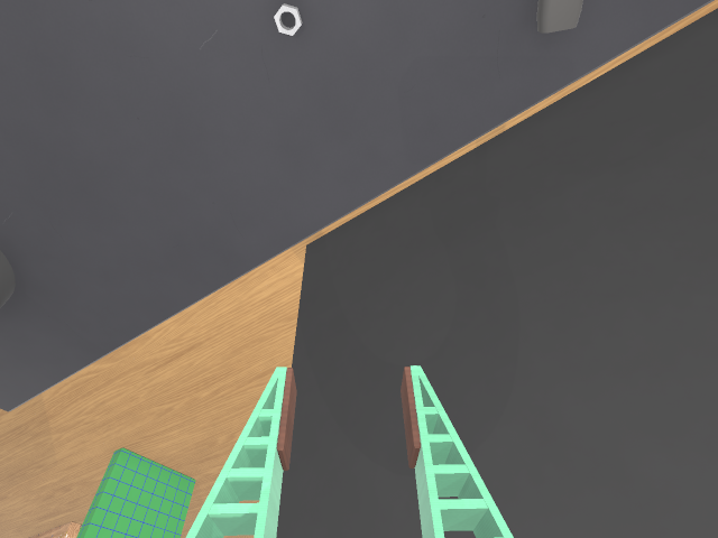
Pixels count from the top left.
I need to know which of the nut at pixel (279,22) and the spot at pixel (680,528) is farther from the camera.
The spot at pixel (680,528) is farther.

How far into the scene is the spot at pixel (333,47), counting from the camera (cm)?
That's 17.5 cm.

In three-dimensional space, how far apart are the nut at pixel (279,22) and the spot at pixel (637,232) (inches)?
My estimate is 21.0 in.

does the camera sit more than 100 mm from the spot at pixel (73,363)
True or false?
true

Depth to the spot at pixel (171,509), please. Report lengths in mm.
I'd say 1736 mm.

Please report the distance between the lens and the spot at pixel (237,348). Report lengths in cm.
About 128.9 cm.

